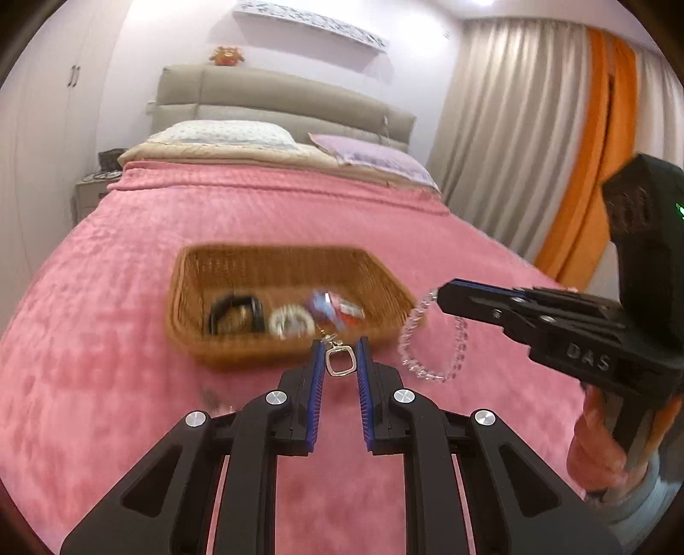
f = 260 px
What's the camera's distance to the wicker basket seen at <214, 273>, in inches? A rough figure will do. The depth is 13 inches.
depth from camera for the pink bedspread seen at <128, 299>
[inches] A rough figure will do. Roughly 10 inches.
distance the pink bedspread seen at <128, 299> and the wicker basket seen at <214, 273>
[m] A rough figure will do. My estimate is 0.13 meters.
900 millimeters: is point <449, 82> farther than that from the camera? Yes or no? yes
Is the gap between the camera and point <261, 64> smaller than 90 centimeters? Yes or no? no
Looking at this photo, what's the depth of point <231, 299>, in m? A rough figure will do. Estimated at 0.26 meters.
